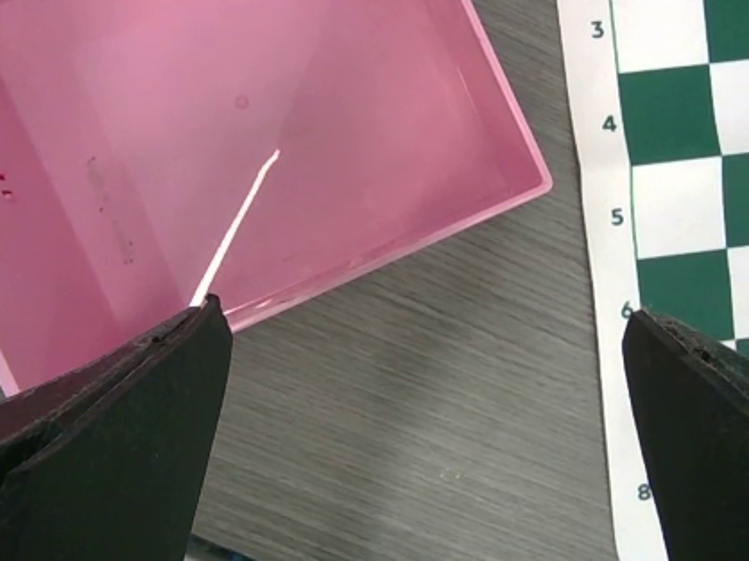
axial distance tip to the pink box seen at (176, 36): 15 cm
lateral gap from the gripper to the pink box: 10 cm to the left
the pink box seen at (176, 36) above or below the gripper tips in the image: above
